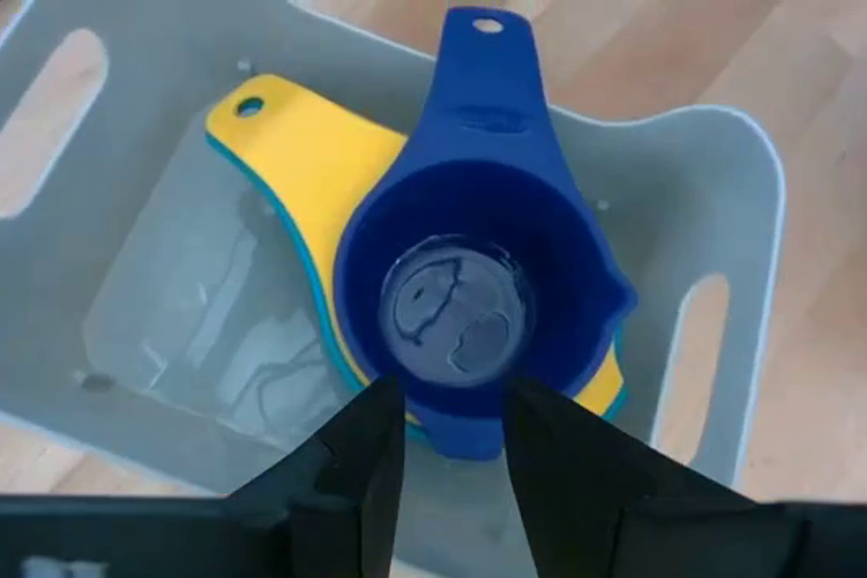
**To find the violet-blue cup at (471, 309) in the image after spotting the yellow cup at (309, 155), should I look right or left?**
right

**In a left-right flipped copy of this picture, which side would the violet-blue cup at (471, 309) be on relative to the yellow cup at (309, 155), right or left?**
left

